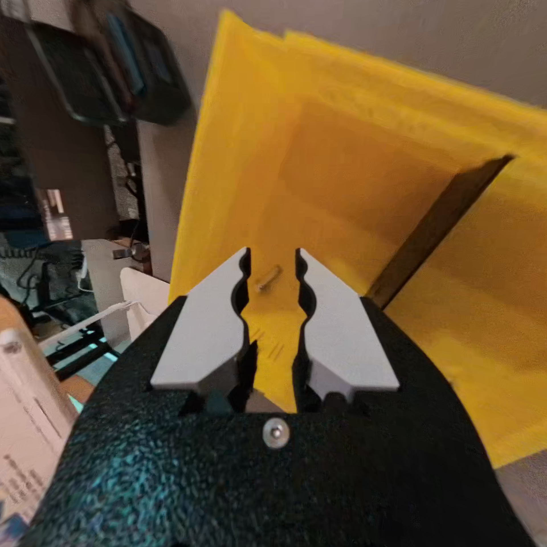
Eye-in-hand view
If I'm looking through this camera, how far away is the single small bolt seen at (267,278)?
26.1 centimetres

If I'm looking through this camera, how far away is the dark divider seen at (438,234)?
12.8 centimetres

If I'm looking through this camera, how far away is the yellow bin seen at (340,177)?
20.3 centimetres

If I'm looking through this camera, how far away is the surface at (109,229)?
38.6 centimetres

